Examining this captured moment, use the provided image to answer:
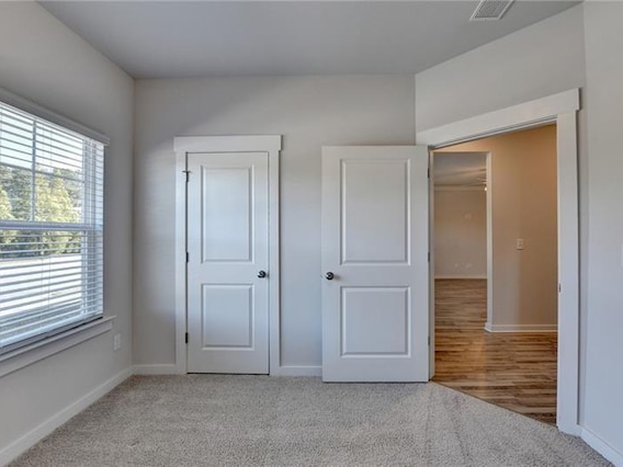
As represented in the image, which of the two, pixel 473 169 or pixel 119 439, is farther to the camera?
pixel 473 169

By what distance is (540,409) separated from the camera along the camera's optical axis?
2.30 metres

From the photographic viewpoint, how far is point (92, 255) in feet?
8.24

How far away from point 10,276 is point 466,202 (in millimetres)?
8813

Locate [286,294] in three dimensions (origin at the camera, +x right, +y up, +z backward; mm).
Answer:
(-209, -525, -2905)

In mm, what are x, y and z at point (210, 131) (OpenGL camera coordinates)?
(-882, 897, -2955)

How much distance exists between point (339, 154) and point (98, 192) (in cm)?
187

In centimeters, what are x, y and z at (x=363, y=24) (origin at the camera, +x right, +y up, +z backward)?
(34, 135, -216)

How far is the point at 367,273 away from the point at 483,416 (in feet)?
4.08

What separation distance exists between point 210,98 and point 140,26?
0.78m

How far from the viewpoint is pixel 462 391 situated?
8.42 feet

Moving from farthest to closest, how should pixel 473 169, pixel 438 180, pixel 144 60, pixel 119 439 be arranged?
pixel 438 180
pixel 473 169
pixel 144 60
pixel 119 439

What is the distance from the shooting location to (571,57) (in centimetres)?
202

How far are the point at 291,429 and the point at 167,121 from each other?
8.66 ft

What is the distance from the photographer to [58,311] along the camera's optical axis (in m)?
2.19

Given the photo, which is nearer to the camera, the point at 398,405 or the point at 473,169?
the point at 398,405

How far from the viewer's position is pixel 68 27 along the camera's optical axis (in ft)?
7.43

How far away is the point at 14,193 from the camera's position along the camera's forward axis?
189 cm

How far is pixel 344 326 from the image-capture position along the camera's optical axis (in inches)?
108

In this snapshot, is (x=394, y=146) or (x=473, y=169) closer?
(x=394, y=146)

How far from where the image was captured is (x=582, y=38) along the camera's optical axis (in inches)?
77.9

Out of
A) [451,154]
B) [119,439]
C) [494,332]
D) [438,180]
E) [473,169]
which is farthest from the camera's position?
[438,180]

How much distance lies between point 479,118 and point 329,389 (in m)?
2.34
